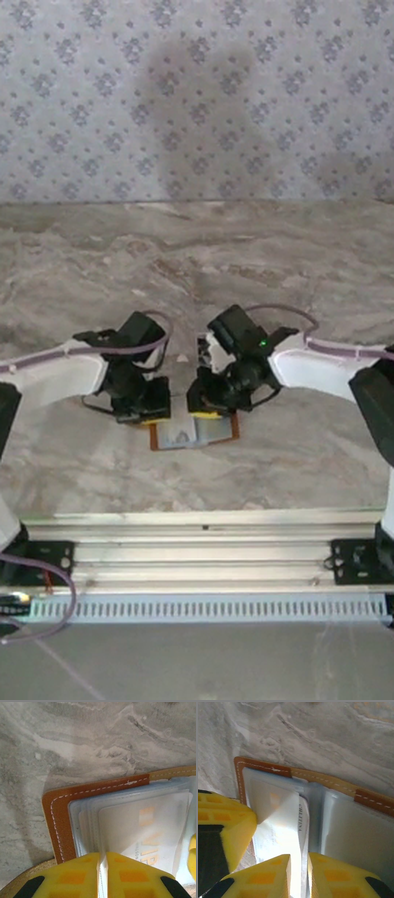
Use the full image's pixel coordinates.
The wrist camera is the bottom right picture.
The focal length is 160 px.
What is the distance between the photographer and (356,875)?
0.210 ft

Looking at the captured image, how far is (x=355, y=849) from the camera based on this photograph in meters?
0.084

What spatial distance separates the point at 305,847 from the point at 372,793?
53mm

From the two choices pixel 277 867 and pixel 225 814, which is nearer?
pixel 277 867

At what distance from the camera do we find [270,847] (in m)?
0.129

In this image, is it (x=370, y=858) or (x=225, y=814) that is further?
(x=225, y=814)

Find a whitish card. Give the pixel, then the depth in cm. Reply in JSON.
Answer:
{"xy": [281, 824], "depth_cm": 11.0}

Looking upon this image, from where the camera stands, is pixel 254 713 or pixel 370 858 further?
pixel 254 713

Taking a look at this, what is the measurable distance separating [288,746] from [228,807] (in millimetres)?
61

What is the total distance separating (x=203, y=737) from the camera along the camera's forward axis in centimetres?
15.2

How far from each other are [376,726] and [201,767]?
18.1cm

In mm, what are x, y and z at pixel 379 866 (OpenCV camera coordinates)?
(42, 33, 78)

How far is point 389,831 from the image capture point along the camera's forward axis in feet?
0.234

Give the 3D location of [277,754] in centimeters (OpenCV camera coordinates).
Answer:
(-1.2, -2.9, 10.2)

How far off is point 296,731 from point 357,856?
0.075 meters

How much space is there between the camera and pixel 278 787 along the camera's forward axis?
10.1cm

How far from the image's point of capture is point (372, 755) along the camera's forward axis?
0.069m

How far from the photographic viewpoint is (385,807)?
7.0 centimetres
